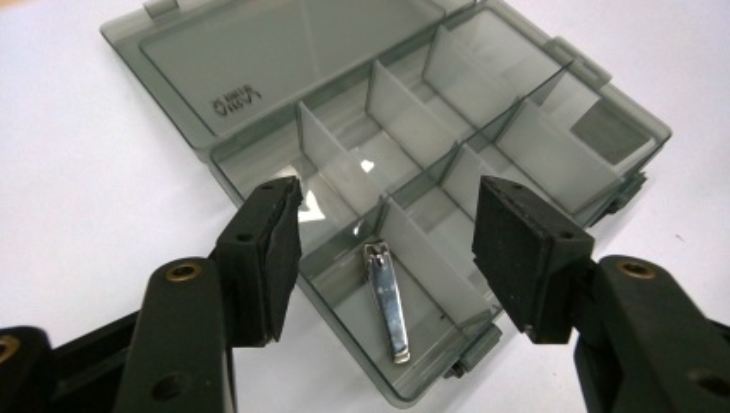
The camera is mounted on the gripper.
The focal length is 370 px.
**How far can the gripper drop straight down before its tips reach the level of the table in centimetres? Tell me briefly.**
To bring its tips level with the table, the hand must descend 7.7 cm.

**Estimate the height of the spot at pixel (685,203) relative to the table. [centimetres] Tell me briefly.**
Relative to the table, the height of the spot at pixel (685,203) is 0.0 cm.

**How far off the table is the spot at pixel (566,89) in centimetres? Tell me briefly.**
Measured up from the table, the spot at pixel (566,89) is at 2.5 cm.

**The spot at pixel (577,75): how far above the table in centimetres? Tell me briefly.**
Measured up from the table, the spot at pixel (577,75) is at 3.6 cm.

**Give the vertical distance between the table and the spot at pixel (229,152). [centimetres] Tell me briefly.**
Measured up from the table, the spot at pixel (229,152) is at 3.2 cm.

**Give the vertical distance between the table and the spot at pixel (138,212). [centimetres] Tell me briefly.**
The spot at pixel (138,212) is 0.0 cm above the table.

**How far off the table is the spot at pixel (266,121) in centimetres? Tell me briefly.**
Measured up from the table, the spot at pixel (266,121) is at 3.5 cm.

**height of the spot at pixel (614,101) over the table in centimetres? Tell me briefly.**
The spot at pixel (614,101) is 3.6 cm above the table.

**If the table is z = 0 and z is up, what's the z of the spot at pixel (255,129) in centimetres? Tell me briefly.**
Measured up from the table, the spot at pixel (255,129) is at 3.4 cm.

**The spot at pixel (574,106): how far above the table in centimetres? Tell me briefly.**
The spot at pixel (574,106) is 1.9 cm above the table.

